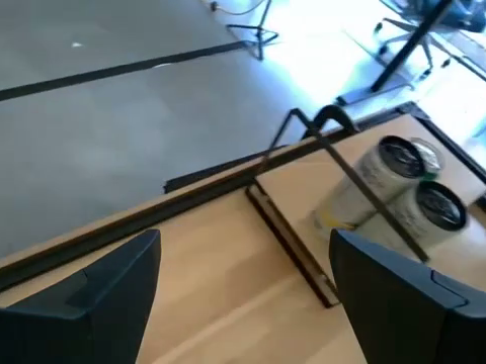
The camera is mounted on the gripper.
What's the lateral misalignment of the white can at (427, 210) relative to the jaws?
A. 18.8 centimetres to the right
B. 18.8 centimetres to the left
A
What's the approach distance from the fingertips to the white can at (427, 210)?
A. 17.7 centimetres
B. 29.6 centimetres
A
